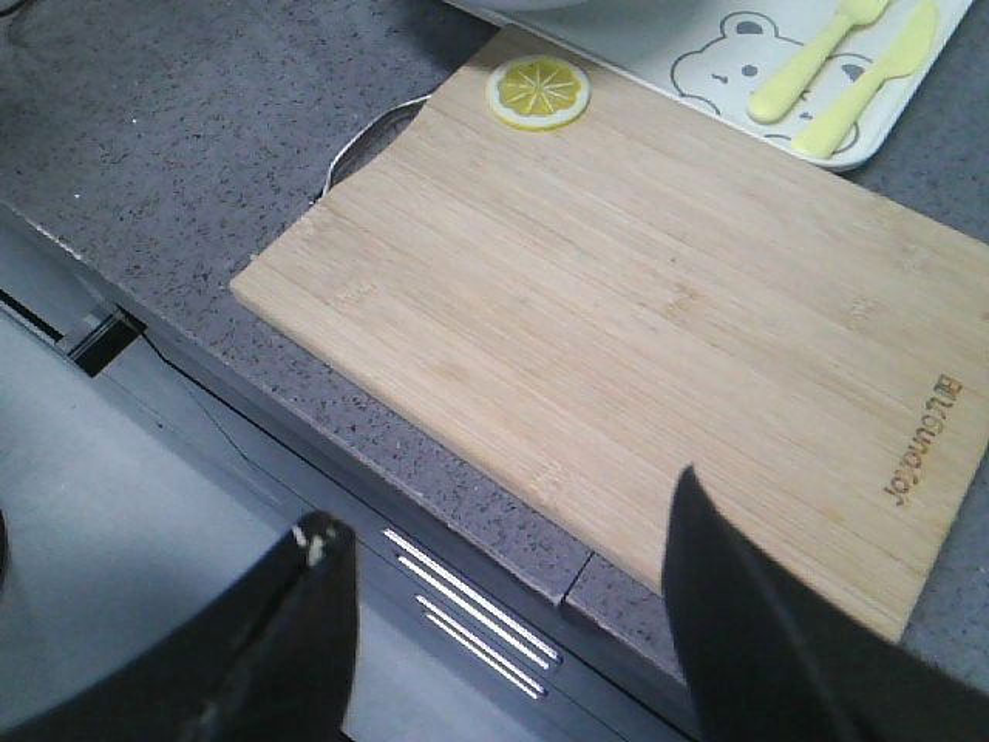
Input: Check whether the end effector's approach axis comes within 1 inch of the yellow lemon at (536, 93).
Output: nope
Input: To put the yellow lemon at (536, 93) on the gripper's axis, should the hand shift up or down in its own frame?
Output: up
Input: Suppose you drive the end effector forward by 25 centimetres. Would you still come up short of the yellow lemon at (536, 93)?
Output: yep
